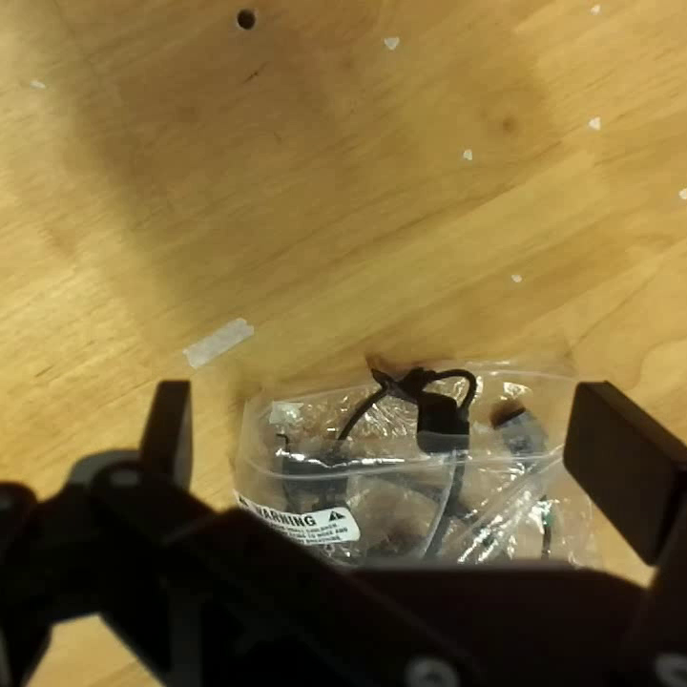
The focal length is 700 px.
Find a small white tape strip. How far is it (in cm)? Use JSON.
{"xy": [218, 342], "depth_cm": 38.8}
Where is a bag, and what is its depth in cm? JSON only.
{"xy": [305, 401], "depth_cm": 39.9}
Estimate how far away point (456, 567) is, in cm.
9.7
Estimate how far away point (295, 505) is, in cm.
40.2
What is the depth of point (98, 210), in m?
0.364
